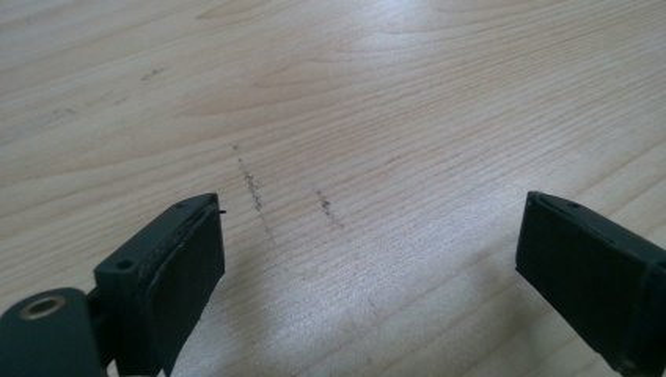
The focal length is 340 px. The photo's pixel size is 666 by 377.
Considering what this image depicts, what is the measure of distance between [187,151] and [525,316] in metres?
0.127

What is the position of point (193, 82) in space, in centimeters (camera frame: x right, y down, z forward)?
(-6.0, -4.5, 14.5)

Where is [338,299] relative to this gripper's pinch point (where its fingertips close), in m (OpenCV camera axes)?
(-0.008, 0.026, -0.010)

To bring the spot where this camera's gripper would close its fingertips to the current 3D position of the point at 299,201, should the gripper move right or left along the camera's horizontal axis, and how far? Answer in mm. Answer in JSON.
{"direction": "left", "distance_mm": 21}

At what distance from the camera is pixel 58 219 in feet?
0.389

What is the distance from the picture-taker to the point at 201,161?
0.127 metres

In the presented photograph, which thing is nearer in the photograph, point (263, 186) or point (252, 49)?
point (263, 186)

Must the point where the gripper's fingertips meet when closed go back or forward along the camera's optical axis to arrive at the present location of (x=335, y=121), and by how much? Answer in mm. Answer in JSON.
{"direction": "forward", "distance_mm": 20}

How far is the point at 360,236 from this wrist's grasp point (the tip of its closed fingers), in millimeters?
8

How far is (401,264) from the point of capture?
108 mm

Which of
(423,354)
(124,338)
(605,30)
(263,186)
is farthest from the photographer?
(605,30)

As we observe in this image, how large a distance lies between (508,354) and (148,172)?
13.3 centimetres

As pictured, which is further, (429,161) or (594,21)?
(594,21)

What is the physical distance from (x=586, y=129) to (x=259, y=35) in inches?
5.55

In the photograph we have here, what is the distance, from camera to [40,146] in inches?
5.22

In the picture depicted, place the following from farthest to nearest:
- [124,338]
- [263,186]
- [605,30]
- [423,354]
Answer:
1. [605,30]
2. [263,186]
3. [423,354]
4. [124,338]

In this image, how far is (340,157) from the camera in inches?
4.95

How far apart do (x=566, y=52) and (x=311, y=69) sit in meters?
0.109

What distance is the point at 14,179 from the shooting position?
4.97 inches

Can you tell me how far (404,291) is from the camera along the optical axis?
104 mm

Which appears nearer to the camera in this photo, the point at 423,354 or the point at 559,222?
the point at 559,222

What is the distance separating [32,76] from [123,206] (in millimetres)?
87

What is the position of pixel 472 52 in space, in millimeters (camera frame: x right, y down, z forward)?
(60, -59, 147)

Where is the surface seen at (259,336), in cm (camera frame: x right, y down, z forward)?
(-2.2, 4.4, 10.0)

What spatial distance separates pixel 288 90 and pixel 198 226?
8.1 cm

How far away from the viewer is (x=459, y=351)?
0.317 ft

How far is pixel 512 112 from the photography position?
0.432 ft
